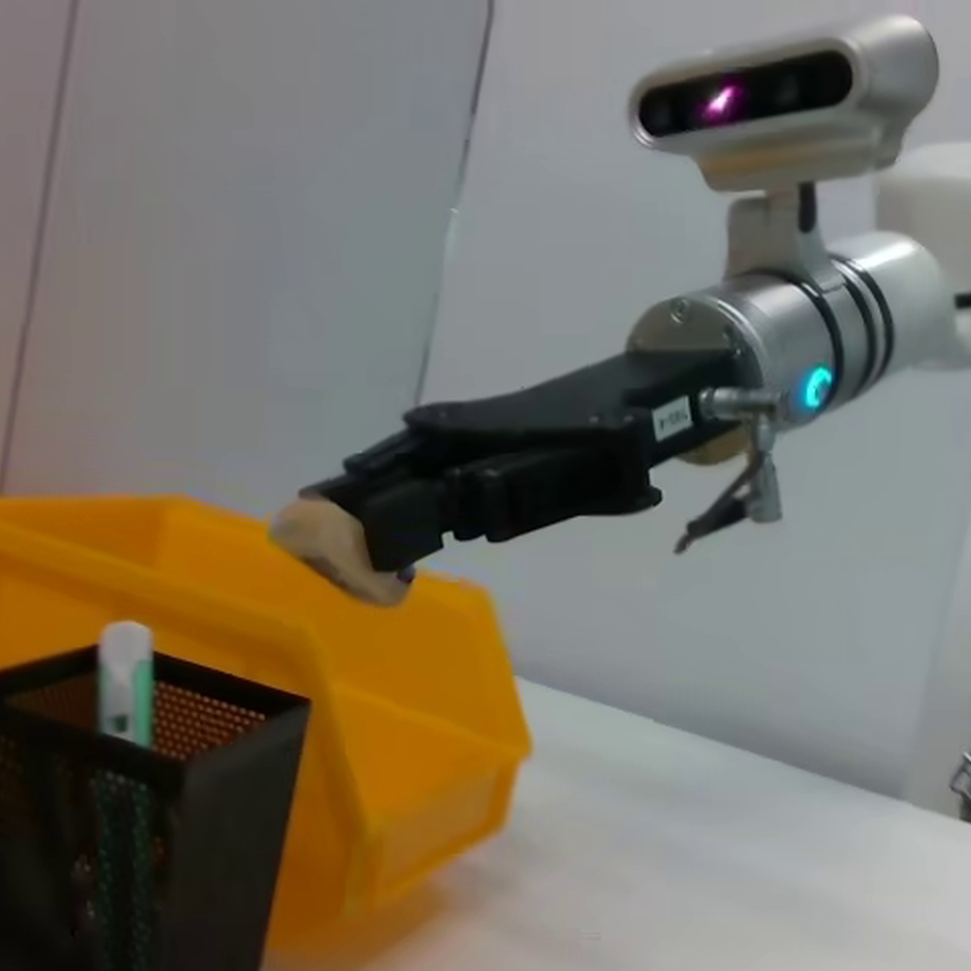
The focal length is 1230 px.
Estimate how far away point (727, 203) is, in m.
0.85
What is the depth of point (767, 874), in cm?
61.4
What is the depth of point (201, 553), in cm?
59.0
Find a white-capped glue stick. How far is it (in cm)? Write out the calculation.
Position in the image: (126, 668)
Endpoints: (98, 684), (152, 684)
Size in pixels = 152 - 98 = 54 px
Real size ≈ 1.5 cm
Distance from the camera = focal length · real size / size in pixels = 1230 · 1.5 / 54 = 34.2 cm
